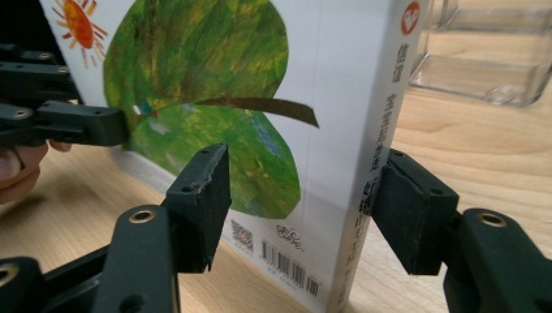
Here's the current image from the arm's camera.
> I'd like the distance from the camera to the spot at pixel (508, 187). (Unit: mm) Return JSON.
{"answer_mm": 146}
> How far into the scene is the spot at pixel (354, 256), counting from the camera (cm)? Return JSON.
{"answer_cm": 9}
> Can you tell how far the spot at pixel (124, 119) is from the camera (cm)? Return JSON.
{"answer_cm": 17}
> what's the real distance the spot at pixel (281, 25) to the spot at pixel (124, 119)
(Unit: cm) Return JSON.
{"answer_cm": 14}
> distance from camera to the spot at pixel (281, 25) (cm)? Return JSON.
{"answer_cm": 7}
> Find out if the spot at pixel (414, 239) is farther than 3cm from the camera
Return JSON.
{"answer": true}
